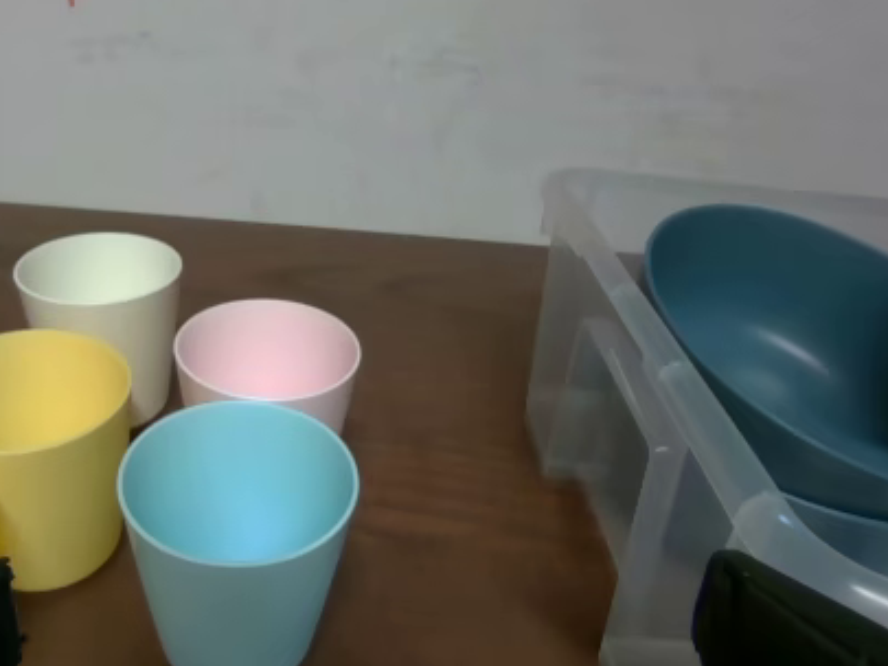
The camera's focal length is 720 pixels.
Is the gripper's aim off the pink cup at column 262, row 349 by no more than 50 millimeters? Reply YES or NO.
NO.
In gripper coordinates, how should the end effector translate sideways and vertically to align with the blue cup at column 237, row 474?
To center the blue cup at column 237, row 474 on the tool axis, the gripper moves 4.1 centimeters left and 9.7 centimeters down.
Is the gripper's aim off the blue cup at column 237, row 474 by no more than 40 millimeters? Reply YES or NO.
NO.
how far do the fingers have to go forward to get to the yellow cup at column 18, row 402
19.9 centimeters ahead.
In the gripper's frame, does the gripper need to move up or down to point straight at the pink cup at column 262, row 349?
In gripper coordinates, the vertical direction toward the pink cup at column 262, row 349 is down.
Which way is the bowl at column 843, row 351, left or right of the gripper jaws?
Hmm, right.
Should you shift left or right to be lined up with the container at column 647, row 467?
Right, judging by the image.
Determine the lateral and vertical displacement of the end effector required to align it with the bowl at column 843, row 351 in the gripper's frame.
The alignment correction needed for the bowl at column 843, row 351 in the gripper's own frame is 24.4 centimeters right and 8.4 centimeters down.
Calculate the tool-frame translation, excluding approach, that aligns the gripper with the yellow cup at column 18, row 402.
The gripper should go 14.3 centimeters left and 9.0 centimeters down.
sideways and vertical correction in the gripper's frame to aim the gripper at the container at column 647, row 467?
Aligning the claw with the container at column 647, row 467 in gripper coordinates takes 10.1 centimeters right and 6.8 centimeters down.
